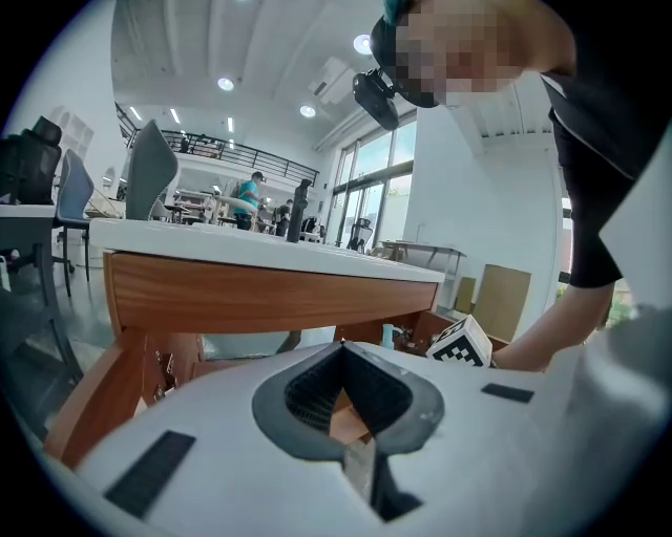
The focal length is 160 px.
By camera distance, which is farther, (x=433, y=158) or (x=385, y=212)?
(x=385, y=212)

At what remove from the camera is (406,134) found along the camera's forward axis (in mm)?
3064

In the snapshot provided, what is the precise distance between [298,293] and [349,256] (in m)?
0.077

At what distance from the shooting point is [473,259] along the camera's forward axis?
5.917 ft

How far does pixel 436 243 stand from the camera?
88.93 inches

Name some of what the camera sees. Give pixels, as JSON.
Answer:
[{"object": "cardboard box", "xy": [502, 302]}]

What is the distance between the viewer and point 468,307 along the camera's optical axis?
1.733m

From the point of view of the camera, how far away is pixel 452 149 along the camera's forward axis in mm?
1968

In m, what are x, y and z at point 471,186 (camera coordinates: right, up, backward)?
(1.947, 1.173, -1.785)

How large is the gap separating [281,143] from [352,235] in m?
5.195

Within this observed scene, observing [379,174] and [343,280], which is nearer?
[343,280]

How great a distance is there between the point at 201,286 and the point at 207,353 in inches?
24.40

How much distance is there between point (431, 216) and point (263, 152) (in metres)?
5.873

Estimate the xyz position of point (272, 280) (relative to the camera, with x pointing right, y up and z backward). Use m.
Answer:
(-0.067, -0.015, -0.153)

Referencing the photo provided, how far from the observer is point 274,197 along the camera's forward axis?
612.7 centimetres

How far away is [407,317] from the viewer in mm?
435

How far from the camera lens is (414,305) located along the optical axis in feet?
1.071

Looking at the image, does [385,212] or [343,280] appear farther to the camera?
[385,212]
